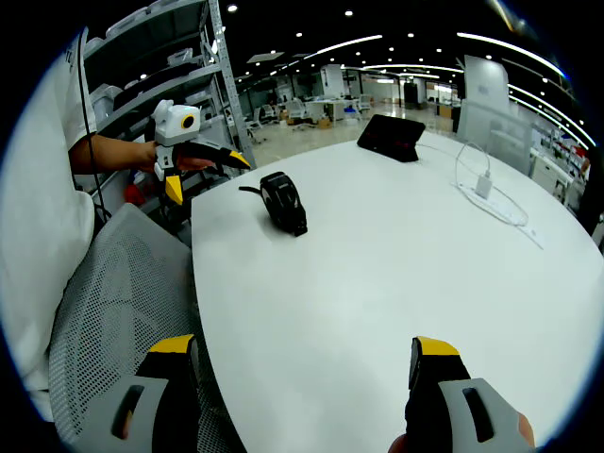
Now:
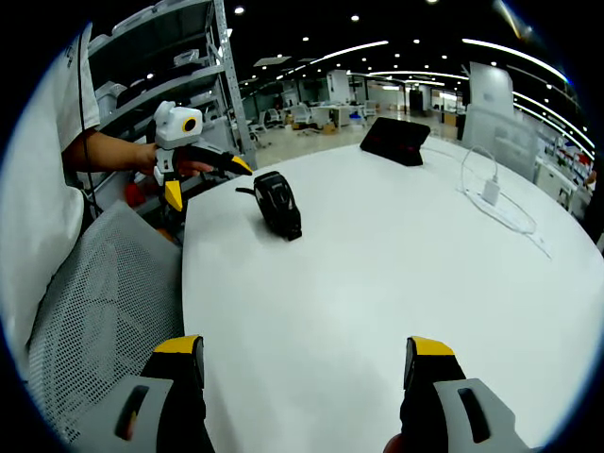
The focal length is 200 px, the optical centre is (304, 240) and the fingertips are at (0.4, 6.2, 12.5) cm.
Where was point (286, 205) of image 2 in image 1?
[292, 203]
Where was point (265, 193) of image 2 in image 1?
[272, 193]
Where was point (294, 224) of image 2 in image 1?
[300, 221]
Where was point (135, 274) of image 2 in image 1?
[147, 274]
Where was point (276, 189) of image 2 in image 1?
[282, 189]
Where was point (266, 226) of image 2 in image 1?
[272, 223]
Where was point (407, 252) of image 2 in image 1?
[405, 245]
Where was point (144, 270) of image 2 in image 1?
[156, 270]
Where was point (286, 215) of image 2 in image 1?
[292, 213]
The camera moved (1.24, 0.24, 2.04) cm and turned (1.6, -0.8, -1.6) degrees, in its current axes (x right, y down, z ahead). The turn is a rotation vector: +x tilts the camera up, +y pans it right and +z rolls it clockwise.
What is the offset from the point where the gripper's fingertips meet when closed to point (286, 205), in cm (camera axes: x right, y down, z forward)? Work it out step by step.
Same point in image 1: (292, 203)
Lens distortion: small
Without the rotation = (292, 203) rotated by (-1.6, 0.8, 1.6) degrees = (296, 208)
Parallax in x = 296 − 286 = 10 px
Pixels from centre = 296 − 304 = -8 px
Depth = (focal length × move right − pixels from centre × move ahead) ÷ parallax = (200 × 1.24 − (-8) × 2.04) ÷ 10 = (248 − (-16.32)) ÷ 10 = 264.32 ÷ 10 = 26.4 cm
Right of the camera = (x − centre x) × depth ÷ focal length = (286 − 304) × 26.4 ÷ 200 = -2.4 cm
Down from the camera = (y − centre y) × depth ÷ focal length = (205 − 240) × 26.4 ÷ 200 = -4.6 cm
Offset = (right, down, depth) − fingertips = (-2.4, -4.6, 26.4) − (0.4, 6.2, 12.5) = (-2.8, -10.8, 13.9) cm
Would closing now pinch that exact spot? no
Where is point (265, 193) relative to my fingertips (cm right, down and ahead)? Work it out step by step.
Same point in image 1: (272, 193)
Lens distortion: small
Without the rotation = (272, 193) rotated by (-1.6, 0.8, 1.6) degrees = (276, 198)
Parallax in x = 276 − 265 = 11 px
Pixels from centre = 276 − 304 = -28 px
Depth = (focal length × move right − pixels from centre × move ahead) ÷ parallax = (200 × 1.24 − (-28) × 2.04) ÷ 11 = (248 − (-57.12)) ÷ 11 = 305.12 ÷ 11 = 27.7 cm
Right of the camera ≈ -5.6 cm
Down from the camera ≈ -6.6 cm
Offset = (right, down, depth) − fingertips = (-5.6, -6.6, 27.7) − (0.4, 6.2, 12.5) = (-6.0, -12.8, 15.2) cm
Would closing now pinch that exact spot? no
